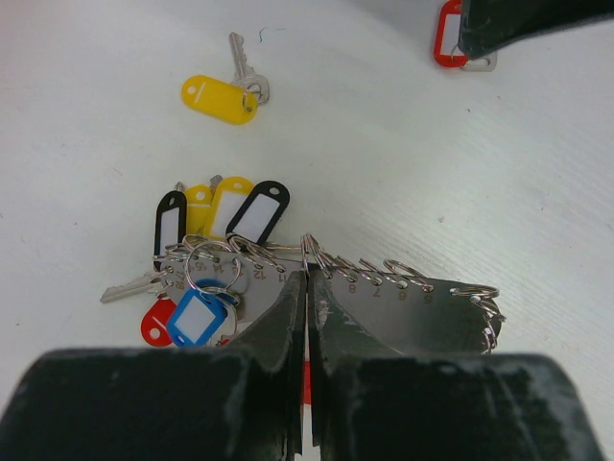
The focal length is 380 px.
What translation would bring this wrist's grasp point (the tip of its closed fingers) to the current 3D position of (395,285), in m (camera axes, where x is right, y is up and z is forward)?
(0.036, -0.004, 0.003)

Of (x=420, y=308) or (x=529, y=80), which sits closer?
(x=420, y=308)

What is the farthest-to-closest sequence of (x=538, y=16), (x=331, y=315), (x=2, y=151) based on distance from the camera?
(x=2, y=151) > (x=538, y=16) > (x=331, y=315)

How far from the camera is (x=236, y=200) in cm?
21.6

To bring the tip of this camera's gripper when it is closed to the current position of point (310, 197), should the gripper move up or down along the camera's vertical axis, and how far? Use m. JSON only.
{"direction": "up", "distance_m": 0.038}

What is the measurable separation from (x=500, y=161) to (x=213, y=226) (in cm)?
17.1

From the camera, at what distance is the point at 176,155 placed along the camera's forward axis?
22.2cm

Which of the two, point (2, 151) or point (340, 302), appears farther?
point (2, 151)

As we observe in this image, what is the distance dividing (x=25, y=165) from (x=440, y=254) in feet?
0.823

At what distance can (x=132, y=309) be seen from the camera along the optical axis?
0.681 ft

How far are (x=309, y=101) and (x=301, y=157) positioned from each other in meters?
0.036

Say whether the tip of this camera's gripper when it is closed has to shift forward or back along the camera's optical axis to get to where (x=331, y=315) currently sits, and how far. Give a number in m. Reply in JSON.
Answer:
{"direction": "back", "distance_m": 0.052}

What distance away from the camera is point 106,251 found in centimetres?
21.4

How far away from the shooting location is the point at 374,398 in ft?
0.101

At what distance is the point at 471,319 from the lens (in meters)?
0.153

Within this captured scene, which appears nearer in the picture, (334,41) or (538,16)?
(538,16)

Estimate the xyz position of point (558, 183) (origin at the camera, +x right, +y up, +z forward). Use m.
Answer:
(0.143, 0.027, 0.216)

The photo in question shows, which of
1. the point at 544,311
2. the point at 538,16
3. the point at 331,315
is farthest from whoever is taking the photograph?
the point at 544,311

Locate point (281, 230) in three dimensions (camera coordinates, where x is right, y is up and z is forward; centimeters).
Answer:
(-1.8, 0.0, 21.4)

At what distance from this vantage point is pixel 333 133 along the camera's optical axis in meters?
0.223

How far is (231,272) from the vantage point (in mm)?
168

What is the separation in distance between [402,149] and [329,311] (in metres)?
0.148

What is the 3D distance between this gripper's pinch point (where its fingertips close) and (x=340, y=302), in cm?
1.8

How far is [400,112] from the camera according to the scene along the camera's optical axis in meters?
0.224

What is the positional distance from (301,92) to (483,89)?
0.110 meters

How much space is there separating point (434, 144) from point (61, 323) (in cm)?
23.6

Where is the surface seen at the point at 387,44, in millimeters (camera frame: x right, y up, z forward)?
(46, 115, 232)
